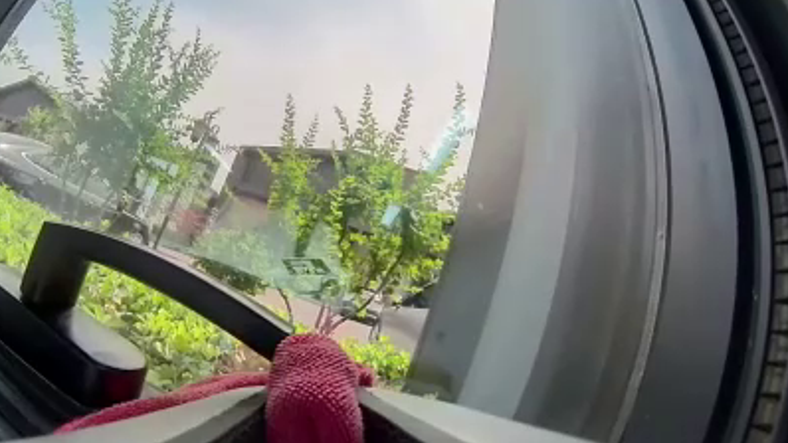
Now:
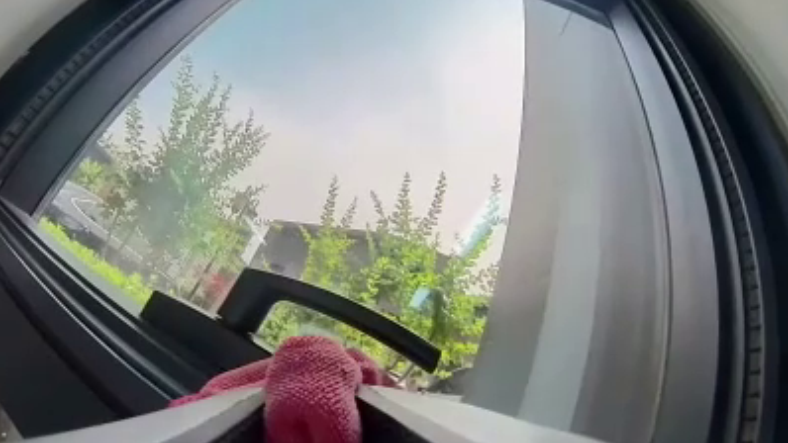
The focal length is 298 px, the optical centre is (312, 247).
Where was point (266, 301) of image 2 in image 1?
[70, 266]
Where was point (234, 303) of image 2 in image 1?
[39, 272]
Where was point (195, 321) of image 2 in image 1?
[4, 299]
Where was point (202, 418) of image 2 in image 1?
on the gripper
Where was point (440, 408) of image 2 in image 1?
on the gripper
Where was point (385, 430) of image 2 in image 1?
on the gripper
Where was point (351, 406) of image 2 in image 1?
on the gripper
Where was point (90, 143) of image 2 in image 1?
out of view
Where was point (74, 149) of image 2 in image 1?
out of view
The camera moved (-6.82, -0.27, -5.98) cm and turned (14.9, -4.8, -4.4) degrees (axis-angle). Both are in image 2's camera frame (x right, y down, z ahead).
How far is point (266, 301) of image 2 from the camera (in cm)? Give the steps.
Same point in image 1: (70, 266)
Lens distortion: too large to triangulate
Depth by eye ~ 17.0 cm
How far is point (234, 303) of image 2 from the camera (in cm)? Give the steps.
Same point in image 1: (39, 272)
Lens distortion: too large to triangulate
Depth by eye ~ 16.9 cm
